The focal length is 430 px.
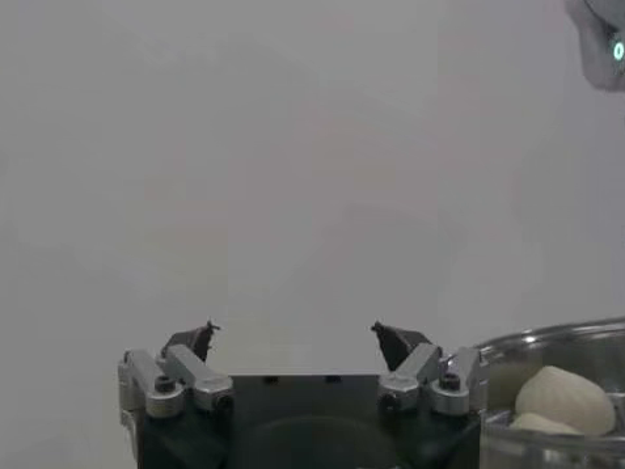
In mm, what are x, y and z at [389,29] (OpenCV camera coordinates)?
(113, -305, 659)

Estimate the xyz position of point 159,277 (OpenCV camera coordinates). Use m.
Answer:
(-0.213, 0.059, 0.581)

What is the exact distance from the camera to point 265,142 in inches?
24.25

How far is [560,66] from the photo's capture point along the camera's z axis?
71.0cm

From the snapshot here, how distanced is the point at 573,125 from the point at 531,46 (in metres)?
0.138

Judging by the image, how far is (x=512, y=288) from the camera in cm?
67.4

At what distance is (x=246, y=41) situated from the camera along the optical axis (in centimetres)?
60.8

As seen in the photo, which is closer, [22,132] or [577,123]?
[22,132]

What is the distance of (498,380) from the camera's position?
18.46 inches

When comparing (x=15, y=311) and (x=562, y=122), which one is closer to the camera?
(x=15, y=311)

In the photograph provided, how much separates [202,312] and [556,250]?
1.763 feet

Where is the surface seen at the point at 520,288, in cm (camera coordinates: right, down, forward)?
(30.9, 8.1, 67.6)

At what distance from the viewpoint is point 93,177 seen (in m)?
0.566

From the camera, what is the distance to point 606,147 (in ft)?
2.358

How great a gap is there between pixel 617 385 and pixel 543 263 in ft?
0.830

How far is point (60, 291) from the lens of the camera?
0.552 meters

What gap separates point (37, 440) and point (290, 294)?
1.294ft

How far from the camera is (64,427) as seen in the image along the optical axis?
1.795ft

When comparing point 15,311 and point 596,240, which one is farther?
point 596,240

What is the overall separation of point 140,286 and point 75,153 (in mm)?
202

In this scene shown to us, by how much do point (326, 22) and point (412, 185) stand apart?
0.268 meters
